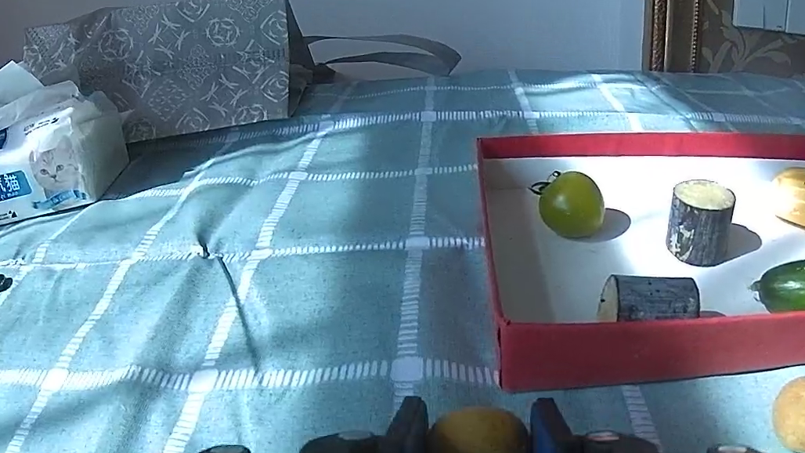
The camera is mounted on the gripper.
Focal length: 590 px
Prompt: In a Ken Burns effect going from the white tissue pack to the green tomato @ (571, 203), does the view drift left or right?
Response: right

Prompt: Pulling a string tight with the green tomato @ (571, 203) as the anchor and the white tissue pack as the far end, which way does it stretch in the image, right or left?
Response: left

Prompt: Which side of the photo is the red tray @ (540, 356) on, left or right?
Response: right

